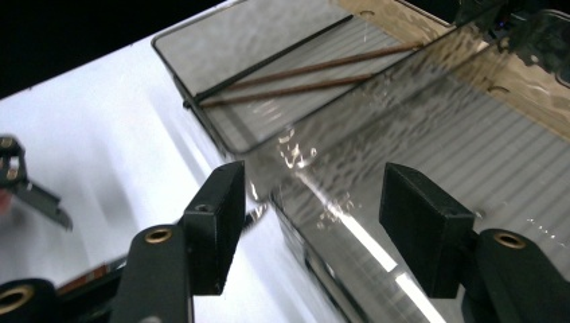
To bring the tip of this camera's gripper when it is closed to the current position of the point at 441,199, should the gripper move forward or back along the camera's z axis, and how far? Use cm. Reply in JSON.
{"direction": "back", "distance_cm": 3.6}

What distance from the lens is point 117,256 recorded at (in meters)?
0.226

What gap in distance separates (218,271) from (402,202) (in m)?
0.057

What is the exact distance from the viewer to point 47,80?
36.5 cm

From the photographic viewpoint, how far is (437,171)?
238 mm

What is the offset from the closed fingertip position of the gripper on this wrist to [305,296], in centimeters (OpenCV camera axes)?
(0.6, 8.2, 8.4)

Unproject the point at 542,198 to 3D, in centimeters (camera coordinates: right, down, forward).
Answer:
(19.5, 2.7, 21.8)

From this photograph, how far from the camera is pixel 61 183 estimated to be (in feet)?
0.882

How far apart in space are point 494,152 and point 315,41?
21.5 centimetres

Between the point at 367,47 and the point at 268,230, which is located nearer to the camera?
the point at 268,230

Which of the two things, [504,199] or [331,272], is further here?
[504,199]

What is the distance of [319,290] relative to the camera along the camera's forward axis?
197 mm

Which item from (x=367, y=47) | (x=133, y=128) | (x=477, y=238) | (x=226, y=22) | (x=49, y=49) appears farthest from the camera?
(x=49, y=49)

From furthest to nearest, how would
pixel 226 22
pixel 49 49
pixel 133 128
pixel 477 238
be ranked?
pixel 49 49, pixel 133 128, pixel 226 22, pixel 477 238

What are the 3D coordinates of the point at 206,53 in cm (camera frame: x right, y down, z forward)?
(-7.6, -10.7, 28.5)

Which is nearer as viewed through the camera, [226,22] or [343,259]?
[343,259]

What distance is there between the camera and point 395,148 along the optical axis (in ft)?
0.793

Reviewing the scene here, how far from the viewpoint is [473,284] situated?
0.066m

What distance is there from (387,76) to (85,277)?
0.259 metres

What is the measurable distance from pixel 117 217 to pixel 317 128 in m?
0.184

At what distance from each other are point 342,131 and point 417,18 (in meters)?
0.192

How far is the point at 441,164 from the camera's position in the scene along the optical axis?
24.1cm

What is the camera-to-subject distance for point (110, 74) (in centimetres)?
34.8

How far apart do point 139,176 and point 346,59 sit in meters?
0.237

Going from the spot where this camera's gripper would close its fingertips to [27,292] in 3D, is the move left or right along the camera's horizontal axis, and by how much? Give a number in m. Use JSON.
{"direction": "left", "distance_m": 0.056}

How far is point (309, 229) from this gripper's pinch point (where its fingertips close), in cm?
11.8

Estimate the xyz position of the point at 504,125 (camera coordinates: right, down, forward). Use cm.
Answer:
(19.6, -3.3, 25.7)
